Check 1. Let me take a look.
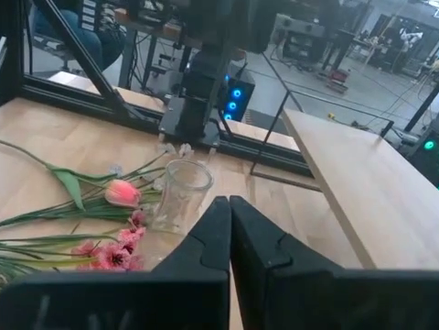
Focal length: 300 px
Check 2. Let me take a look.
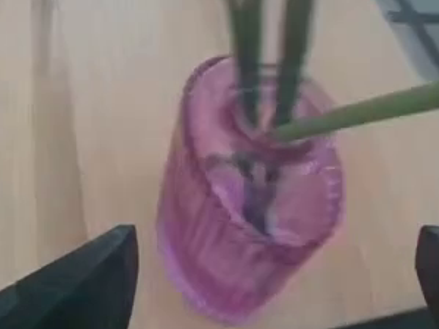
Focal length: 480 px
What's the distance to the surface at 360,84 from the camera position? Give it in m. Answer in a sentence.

In camera coordinates, the surface at 360,84 has a depth of 0.252 m.

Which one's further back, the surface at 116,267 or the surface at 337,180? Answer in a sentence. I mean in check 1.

From the camera's viewpoint, the farther of the surface at 116,267 and the surface at 337,180 is the surface at 337,180.

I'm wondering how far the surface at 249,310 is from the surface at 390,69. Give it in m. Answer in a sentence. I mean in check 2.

The actual distance between the surface at 390,69 and the surface at 249,310 is close to 0.168 m.

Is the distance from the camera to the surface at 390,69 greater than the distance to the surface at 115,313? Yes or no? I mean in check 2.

yes

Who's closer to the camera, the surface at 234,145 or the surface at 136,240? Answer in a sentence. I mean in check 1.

Depth-wise, of the surface at 234,145 and the surface at 136,240, the nearer is the surface at 136,240.

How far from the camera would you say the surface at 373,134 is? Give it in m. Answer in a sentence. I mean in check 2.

The distance between the lens and the surface at 373,134 is 0.233 m.

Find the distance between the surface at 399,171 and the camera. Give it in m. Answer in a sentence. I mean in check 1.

The estimated depth of the surface at 399,171 from the camera is 0.436 m.

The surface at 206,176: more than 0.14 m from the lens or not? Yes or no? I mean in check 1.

yes

